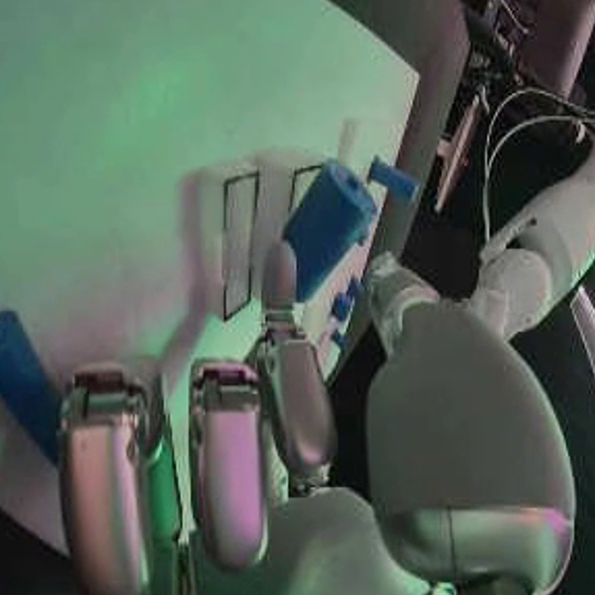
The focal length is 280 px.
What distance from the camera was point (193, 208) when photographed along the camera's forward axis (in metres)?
0.107

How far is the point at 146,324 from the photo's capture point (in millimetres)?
106

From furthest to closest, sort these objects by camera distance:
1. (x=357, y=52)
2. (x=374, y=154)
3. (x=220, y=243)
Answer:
(x=374, y=154) > (x=357, y=52) > (x=220, y=243)

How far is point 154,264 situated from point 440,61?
0.417 m

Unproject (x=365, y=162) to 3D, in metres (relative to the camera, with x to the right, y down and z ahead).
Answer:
(0.057, -0.095, 0.228)

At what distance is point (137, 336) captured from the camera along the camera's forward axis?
0.342ft

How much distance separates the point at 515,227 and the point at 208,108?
1.242 ft

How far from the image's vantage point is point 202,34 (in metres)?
0.078

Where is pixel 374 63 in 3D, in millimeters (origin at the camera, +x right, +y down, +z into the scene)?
(51, -138, 173)

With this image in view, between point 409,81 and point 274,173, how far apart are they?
22.3 centimetres

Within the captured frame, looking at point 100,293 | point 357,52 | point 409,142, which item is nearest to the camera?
point 100,293

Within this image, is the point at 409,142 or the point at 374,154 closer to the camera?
the point at 374,154

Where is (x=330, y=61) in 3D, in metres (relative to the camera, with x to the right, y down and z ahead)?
(0.016, -0.107, 0.137)

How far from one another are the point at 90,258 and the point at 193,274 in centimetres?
4.8

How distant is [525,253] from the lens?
27.0 cm

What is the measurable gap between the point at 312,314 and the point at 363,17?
198 millimetres

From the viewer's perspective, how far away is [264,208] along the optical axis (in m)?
0.123

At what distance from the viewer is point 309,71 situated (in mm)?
128

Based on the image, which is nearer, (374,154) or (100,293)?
(100,293)

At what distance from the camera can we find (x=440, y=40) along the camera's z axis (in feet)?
0.911

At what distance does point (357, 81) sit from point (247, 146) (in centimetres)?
10.2

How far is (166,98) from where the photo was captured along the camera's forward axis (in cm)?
7.9

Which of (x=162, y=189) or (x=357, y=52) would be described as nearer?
(x=162, y=189)
